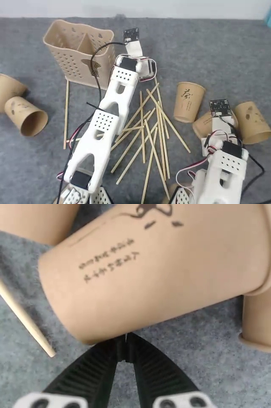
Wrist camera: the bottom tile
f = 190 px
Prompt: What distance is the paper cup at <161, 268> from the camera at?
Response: It's roughly 7.7 cm from the lens.

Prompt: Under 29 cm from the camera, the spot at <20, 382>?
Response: Yes

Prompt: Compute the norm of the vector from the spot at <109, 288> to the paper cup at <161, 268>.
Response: approx 2.4 cm

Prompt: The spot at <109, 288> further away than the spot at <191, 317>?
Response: No

